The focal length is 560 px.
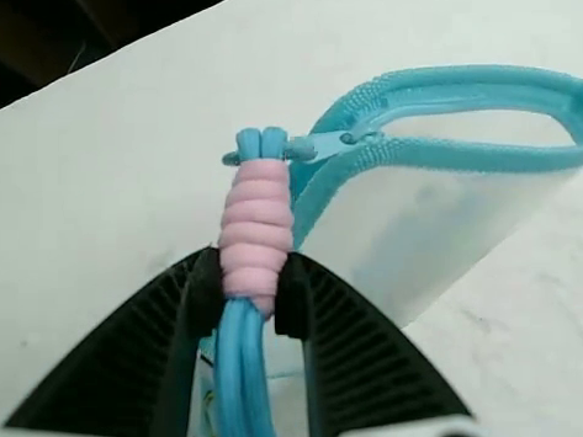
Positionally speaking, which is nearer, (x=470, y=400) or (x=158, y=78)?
(x=470, y=400)

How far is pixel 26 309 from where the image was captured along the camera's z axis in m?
0.438

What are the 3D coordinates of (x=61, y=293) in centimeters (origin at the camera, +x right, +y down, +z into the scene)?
(-18.1, 5.9, 43.6)

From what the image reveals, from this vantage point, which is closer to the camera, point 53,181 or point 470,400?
point 470,400

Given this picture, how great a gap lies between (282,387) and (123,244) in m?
0.173

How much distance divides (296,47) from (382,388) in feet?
1.396

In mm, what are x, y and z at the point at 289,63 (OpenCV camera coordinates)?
(-2, -134, 474)

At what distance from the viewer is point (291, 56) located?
476mm

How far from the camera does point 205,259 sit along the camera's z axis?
0.424ft

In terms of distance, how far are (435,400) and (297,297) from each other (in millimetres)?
43

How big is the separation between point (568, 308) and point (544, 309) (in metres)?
0.014

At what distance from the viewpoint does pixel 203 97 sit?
1.573ft

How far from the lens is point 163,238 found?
43.5cm

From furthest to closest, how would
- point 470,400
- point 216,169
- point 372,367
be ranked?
point 216,169 → point 470,400 → point 372,367

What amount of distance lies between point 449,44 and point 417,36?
0.027 m

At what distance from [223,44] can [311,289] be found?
0.420 meters

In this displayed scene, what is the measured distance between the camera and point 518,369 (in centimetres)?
34.5

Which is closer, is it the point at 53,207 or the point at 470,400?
the point at 470,400

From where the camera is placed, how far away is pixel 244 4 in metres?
0.510

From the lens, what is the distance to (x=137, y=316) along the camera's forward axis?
0.108 m

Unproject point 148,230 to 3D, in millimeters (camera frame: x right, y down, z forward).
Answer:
(-114, 10, 441)

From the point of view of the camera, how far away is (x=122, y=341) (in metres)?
0.102

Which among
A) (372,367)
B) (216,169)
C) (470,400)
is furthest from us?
(216,169)
